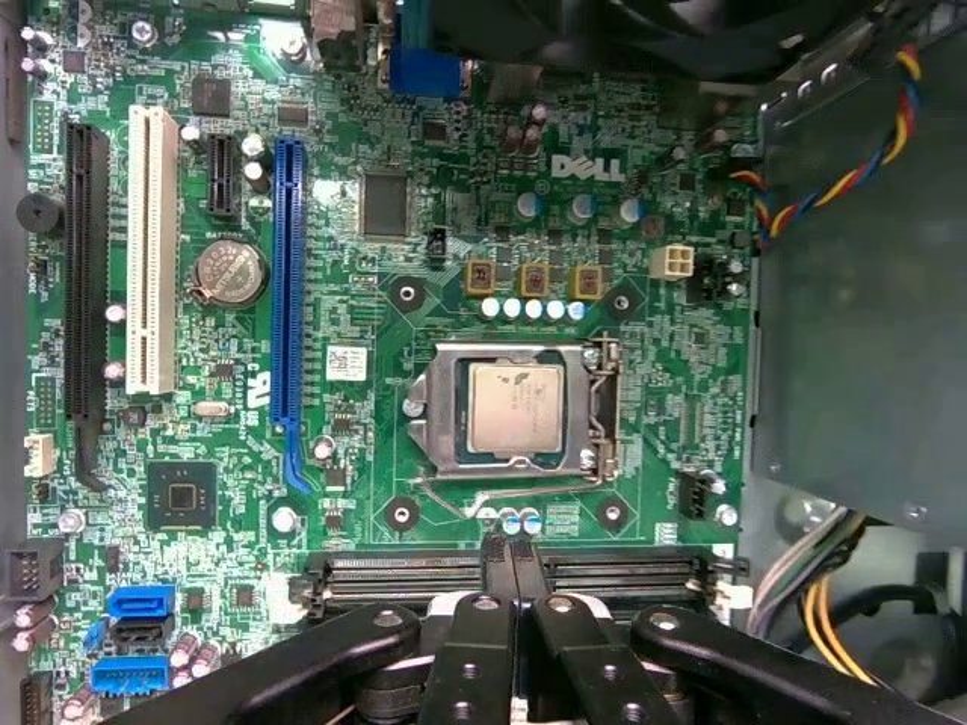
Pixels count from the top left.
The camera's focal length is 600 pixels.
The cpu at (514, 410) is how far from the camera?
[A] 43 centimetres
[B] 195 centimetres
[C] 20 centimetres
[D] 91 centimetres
C
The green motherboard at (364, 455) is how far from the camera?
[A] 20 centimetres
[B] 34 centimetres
A
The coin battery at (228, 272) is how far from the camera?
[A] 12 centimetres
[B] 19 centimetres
B
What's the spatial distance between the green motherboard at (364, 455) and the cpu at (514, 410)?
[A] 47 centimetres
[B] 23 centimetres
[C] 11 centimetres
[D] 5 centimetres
D
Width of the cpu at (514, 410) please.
3 centimetres.
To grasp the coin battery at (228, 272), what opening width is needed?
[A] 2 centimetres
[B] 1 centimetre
A
